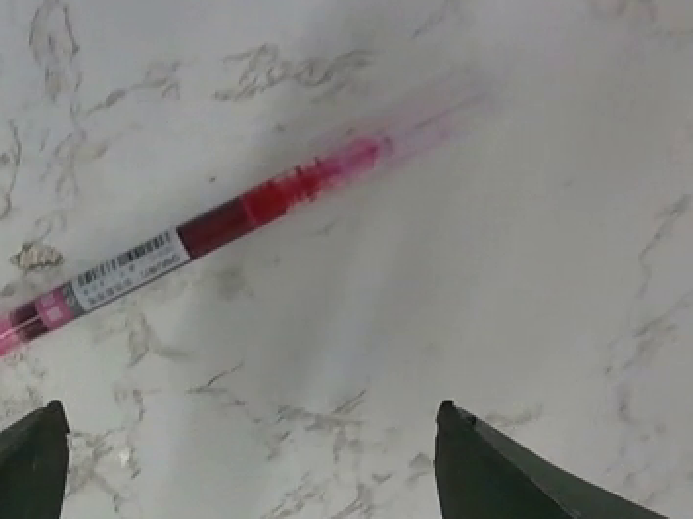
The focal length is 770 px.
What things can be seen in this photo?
A red pen with a barcode label, a white marbled surface, and two dark gripper fingers at the bottom edge.
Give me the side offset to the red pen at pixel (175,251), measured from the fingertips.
left by 18 mm
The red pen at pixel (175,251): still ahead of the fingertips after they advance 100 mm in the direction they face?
no
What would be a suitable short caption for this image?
Red pen on a marbled surface
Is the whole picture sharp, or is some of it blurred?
Partly blurred, somewhat soft overall
